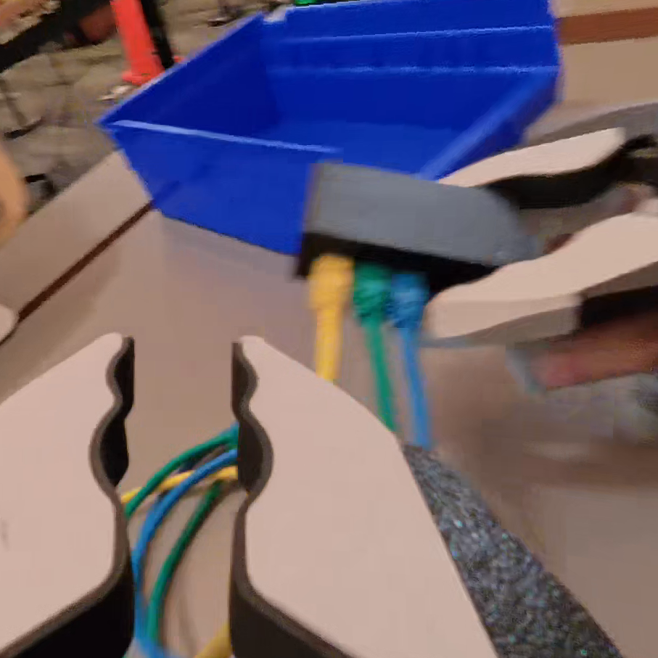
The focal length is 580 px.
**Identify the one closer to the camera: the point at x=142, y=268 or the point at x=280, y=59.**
point at x=142, y=268

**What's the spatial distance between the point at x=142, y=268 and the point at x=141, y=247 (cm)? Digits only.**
4.1

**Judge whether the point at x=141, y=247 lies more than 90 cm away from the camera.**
no

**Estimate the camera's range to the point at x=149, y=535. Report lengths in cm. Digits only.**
28.8

